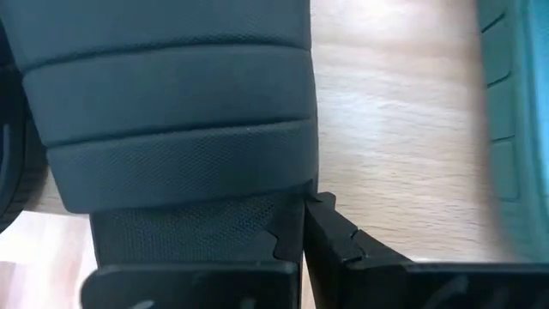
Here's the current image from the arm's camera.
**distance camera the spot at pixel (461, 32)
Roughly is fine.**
28 centimeters

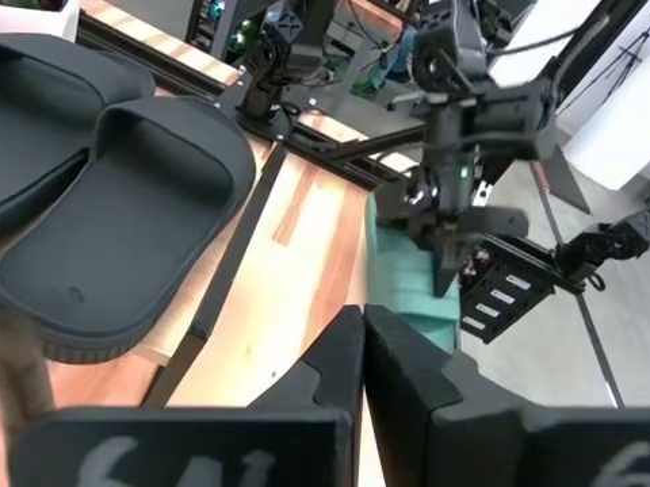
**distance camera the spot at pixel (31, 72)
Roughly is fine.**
29 centimeters

